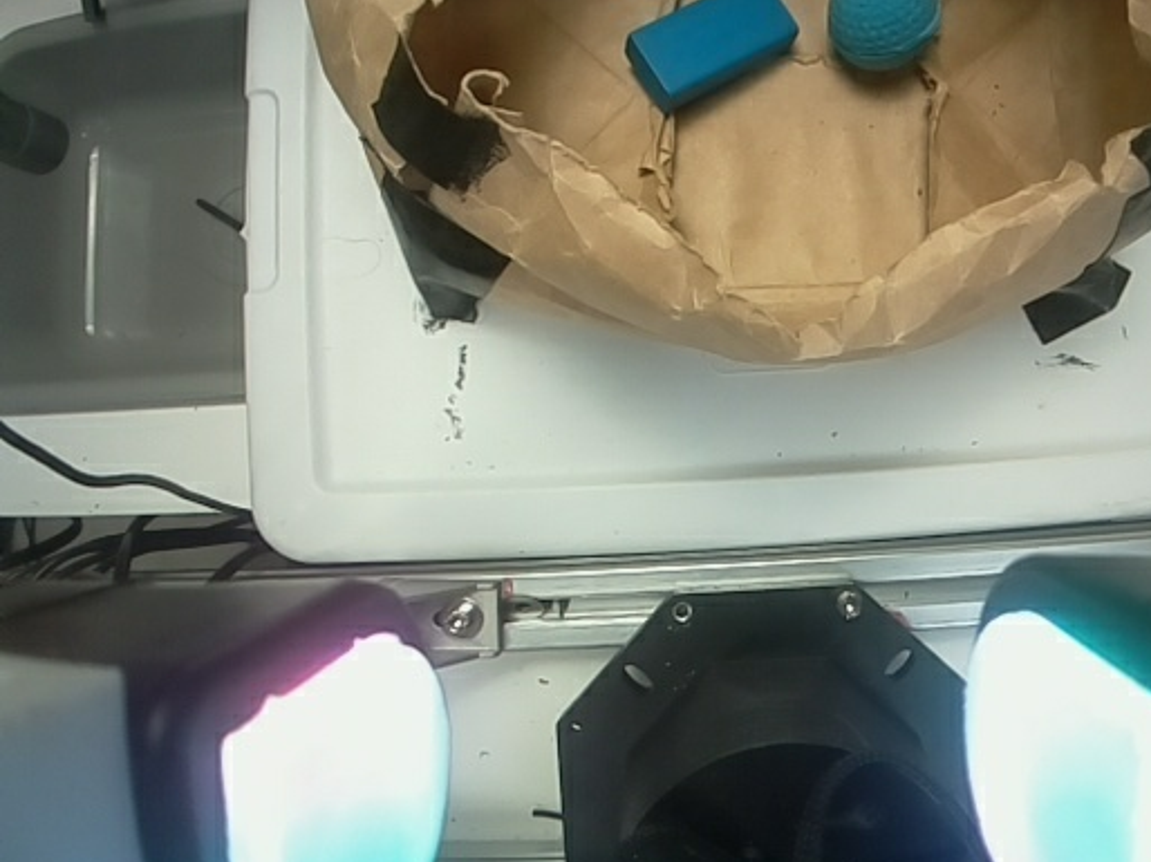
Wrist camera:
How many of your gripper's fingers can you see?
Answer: I can see two of my gripper's fingers.
Please tell me how long the blue block at (708, 41) is.
Answer: About 6.3 cm.
Camera-to-white lid at (737, 437) range?
Answer: About 28.0 cm.
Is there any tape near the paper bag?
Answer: Yes, black tape.
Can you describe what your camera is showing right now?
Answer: I see an open brown paper bag, held with black tape on a white plastic lid, with a blue block and a round teal object inside. To the left is a grey basin, and dark cables run beneath the lid's left corner. My two gripper fingers, with bright glare on them, are at the bottom of the view, with a black angular part between them.
